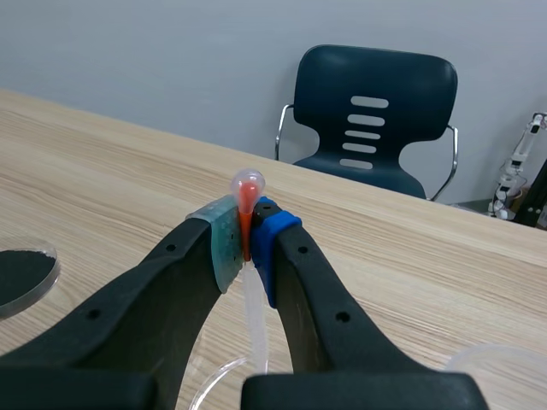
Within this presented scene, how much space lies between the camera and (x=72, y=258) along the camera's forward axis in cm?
30.2

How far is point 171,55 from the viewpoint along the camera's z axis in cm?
94.7

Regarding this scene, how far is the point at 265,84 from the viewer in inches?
39.95

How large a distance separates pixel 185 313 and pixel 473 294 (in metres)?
0.295

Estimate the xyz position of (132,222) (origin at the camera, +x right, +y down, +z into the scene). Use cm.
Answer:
(-15.4, 2.1, 35.1)

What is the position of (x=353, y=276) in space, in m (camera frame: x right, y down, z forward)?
(0.068, 0.068, 0.307)

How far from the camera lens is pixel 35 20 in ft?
2.841

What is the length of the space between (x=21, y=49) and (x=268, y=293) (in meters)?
1.153

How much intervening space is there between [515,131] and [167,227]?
132.9 cm

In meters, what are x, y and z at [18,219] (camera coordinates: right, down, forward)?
(-0.271, 0.018, 0.342)

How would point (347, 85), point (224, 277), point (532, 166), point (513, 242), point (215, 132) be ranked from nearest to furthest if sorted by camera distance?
1. point (224, 277)
2. point (513, 242)
3. point (347, 85)
4. point (215, 132)
5. point (532, 166)

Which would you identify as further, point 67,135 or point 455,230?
point 67,135

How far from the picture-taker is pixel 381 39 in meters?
0.967

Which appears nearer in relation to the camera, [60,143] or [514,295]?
[514,295]

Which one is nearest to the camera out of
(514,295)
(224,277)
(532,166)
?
(224,277)

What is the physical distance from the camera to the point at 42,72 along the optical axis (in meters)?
0.940

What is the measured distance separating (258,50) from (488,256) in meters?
0.838

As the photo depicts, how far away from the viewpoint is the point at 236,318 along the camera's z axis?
0.859 ft

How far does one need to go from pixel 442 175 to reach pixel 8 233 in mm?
1185

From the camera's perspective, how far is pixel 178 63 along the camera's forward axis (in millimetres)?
961

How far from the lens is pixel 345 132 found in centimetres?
100.5

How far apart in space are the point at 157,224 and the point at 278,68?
30.57 inches

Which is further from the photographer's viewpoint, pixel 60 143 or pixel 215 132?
pixel 215 132
